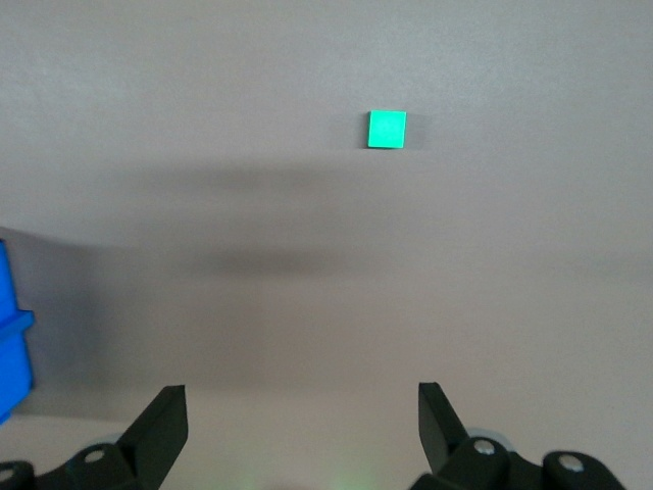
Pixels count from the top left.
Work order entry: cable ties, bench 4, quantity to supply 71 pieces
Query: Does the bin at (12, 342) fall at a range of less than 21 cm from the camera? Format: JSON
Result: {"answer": false}
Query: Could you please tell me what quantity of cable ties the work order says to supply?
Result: 71 pieces
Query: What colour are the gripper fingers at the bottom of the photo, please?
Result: Black
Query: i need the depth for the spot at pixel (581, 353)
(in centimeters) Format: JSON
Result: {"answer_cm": 49.3}
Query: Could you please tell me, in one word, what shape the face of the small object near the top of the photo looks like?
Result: Square
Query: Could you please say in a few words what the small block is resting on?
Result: A plain, flat surface
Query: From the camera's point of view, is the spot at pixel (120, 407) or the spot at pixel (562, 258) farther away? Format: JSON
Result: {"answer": "spot at pixel (120, 407)"}
